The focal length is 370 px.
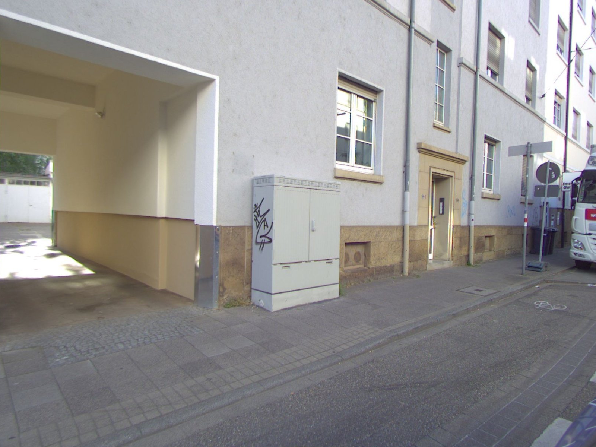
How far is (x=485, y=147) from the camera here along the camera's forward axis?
1123 cm

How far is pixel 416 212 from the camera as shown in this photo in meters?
8.66

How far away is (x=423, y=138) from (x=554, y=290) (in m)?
4.15

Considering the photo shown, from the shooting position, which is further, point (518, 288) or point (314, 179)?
point (518, 288)

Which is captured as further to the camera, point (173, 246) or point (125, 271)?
point (125, 271)

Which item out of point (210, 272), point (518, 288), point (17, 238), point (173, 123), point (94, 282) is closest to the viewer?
point (210, 272)

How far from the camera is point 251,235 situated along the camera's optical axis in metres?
5.49

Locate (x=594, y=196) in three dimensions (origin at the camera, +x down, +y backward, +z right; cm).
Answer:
(-75, -1044, 852)

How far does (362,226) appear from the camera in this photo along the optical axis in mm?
7263

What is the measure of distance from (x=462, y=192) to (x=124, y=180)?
8515mm

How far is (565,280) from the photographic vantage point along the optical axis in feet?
28.7

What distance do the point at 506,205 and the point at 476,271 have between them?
15.7 feet

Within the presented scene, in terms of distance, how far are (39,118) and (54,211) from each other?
9.78ft

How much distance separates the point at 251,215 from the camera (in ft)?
18.2

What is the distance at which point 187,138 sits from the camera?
569cm

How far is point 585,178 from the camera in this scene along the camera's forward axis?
1073cm

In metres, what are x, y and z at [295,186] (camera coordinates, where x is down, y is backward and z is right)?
(-0.52, -5.35, -0.02)

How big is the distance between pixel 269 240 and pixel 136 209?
10.3ft

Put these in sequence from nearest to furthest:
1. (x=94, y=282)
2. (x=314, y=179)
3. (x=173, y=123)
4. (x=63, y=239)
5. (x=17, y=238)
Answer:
(x=314, y=179), (x=173, y=123), (x=94, y=282), (x=63, y=239), (x=17, y=238)

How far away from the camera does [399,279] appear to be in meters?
7.56

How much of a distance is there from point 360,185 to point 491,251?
7.11 metres

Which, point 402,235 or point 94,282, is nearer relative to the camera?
point 94,282

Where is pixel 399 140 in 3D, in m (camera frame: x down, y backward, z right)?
(-1.74, -8.08, 2.23)
